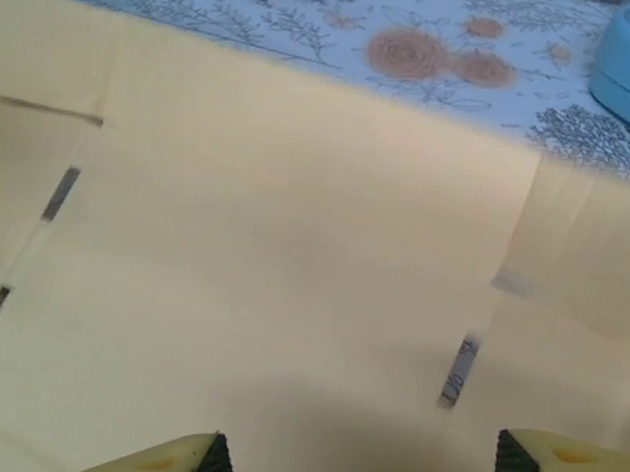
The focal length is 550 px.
**Distance of the spot at pixel (183, 167) from the lens?**
7.8 in

**Estimate the camera's range to the spot at pixel (68, 134).**
8.1 in

**Along the viewing direction, how far away is the spot at pixel (566, 55)?**
11.9 in

**Is it the spot at pixel (298, 172) or the spot at pixel (550, 31) that's farther from the camera?**
the spot at pixel (550, 31)

**Estimate the distance from the camera to the spot at pixel (356, 313).**
7.1 in

